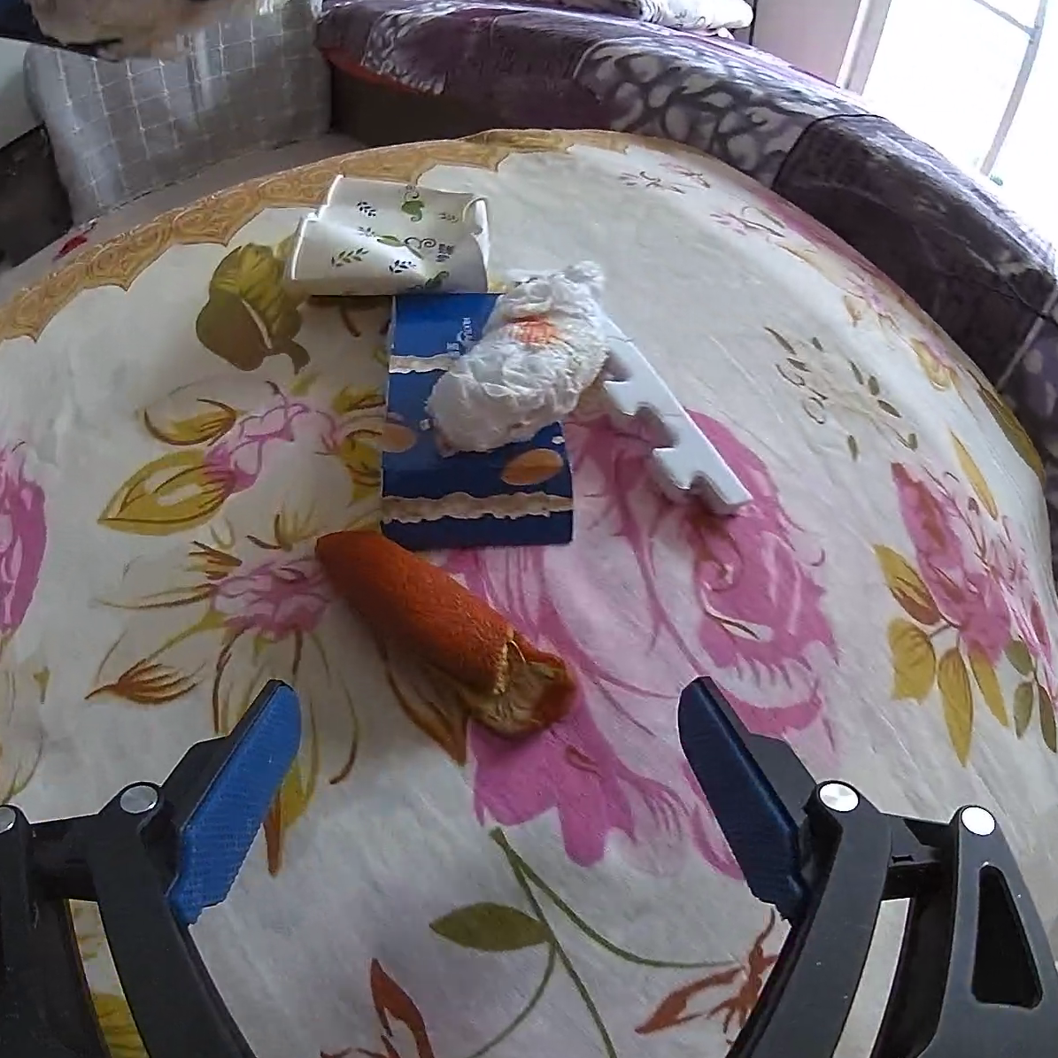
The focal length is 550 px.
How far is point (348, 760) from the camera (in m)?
0.128
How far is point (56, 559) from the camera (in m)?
0.146
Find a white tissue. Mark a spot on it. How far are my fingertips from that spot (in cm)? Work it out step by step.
Where the fingertips would meet: pixel (498, 696), depth ≈ 12.9 cm
White tissue: pixel (540, 351), depth ≈ 14.8 cm
Ahead = object depth − fingertip depth = 14.8 − 12.9 = 1.9 cm
Right of the fingertips ≈ 1.2 cm
Down from the fingertips ≈ -9.1 cm
Total distance = √(ahead² + right² + down²) = √(1.9² + 1.2² + (-9.1)²) = 9.4 cm
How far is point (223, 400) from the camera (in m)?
0.185
